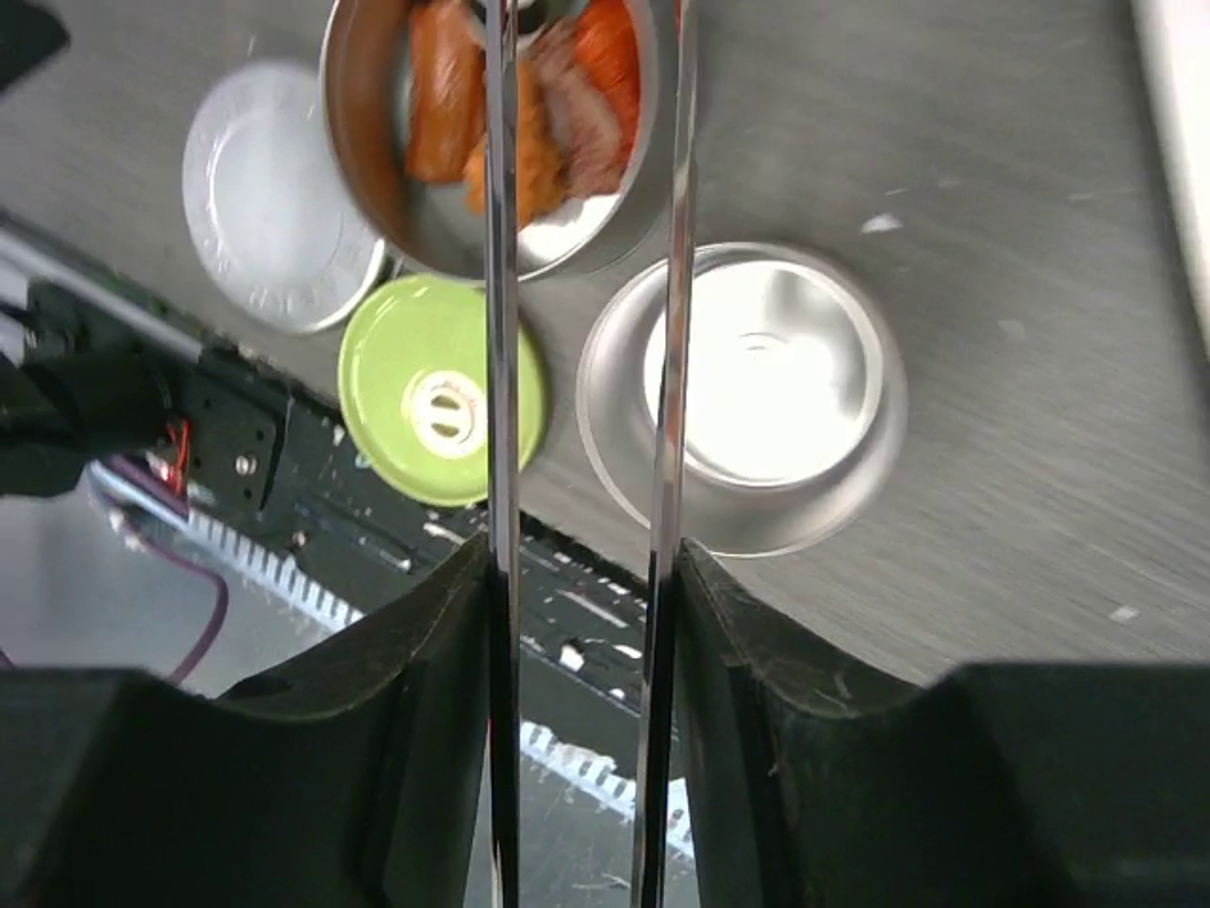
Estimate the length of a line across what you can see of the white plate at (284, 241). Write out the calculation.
Physical span ≈ 12.8 cm
Opposite edges: (223, 80), (322, 327)
Span in the image = √((322 - 223)² + (327 - 80)²) = 266 px
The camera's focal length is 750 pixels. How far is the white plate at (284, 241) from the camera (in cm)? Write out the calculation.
Depth = focal length × physical span / span in the image = 750 × 12.8 / 266 = 36.1 cm
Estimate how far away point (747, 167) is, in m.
0.301
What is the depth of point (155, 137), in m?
0.402
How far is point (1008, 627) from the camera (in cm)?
31.3
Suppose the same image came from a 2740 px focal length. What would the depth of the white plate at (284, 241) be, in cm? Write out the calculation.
Depth = focal length × physical span / span in the image = 2740 × 12.8 / 266 = 131.8 cm
